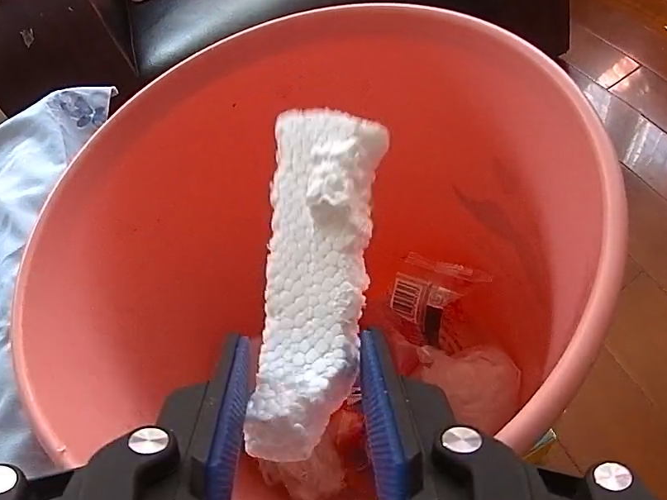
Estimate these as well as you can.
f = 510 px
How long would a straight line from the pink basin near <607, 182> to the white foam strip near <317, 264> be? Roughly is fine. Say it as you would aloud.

eight centimetres

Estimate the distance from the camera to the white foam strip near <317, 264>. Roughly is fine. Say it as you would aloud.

thirteen centimetres

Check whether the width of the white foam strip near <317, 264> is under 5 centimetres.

yes

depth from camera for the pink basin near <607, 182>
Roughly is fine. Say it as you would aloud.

twelve centimetres

